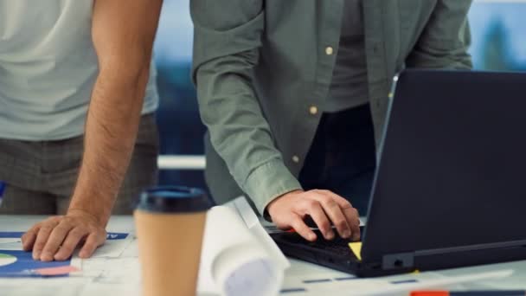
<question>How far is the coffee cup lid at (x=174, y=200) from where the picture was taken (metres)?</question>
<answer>1.556 metres.</answer>
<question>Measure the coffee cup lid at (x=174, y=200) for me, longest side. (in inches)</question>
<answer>3.5 inches.</answer>
